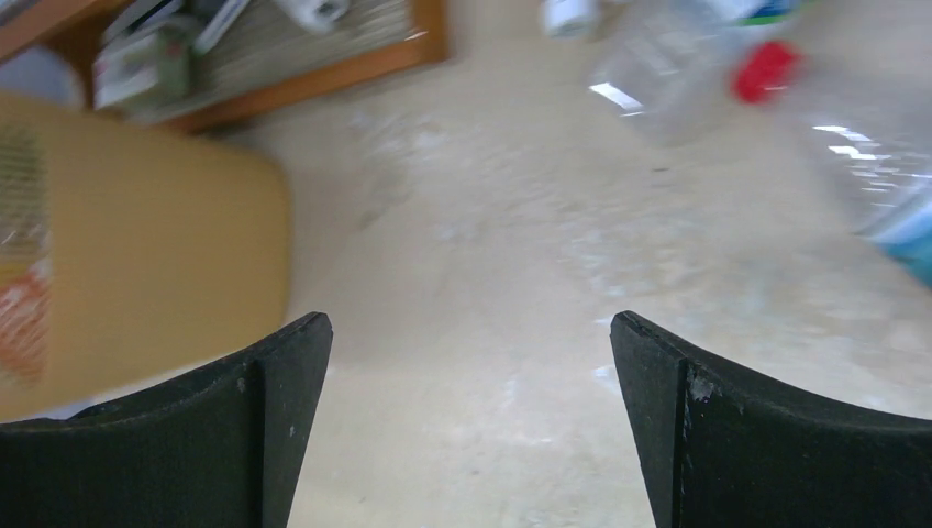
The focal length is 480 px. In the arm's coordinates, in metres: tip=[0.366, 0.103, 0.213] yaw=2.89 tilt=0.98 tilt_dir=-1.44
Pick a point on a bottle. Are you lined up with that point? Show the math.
Bottle: at (862, 134)
Going straight down, the gripper lands at: (614, 289)
Error right in the image ≈ 0.134 m
Error up in the image ≈ 0.088 m
Image right, in the arm's axes = (cos(yaw), sin(yaw)) = (cos(2.89), sin(2.89)) = (-0.969, 0.249)
Image up, in the arm's axes = (-sin(yaw), cos(yaw)) = (-0.249, -0.969)
Move = error right · image right + error up · image up = 0.134 · (-0.969, 0.249) + 0.088 · (-0.249, -0.969) = (-0.152, -0.052) m
Target = tip + move = (0.366, 0.103) + (-0.152, -0.052) = (0.214, 0.051) m
Distance to move = √((-0.152)² + (-0.052)²) = 0.161 m
Lined up (within 0.02 m)? 0.161 ≥ 0.02, so no
